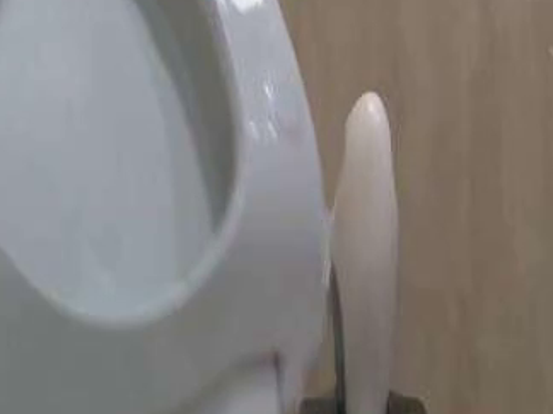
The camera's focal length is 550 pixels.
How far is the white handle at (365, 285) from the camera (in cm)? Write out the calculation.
Actual span ≈ 2.0 cm
Opposite edges: (337, 285), (396, 285)
Apparent span = 396 − 337 = 59 px
Depth = focal length × actual span / apparent span = 550 × 2.0 / 59 = 18.6 cm
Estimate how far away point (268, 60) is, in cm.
48.2
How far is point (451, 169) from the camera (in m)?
0.763
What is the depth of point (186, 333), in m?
0.407
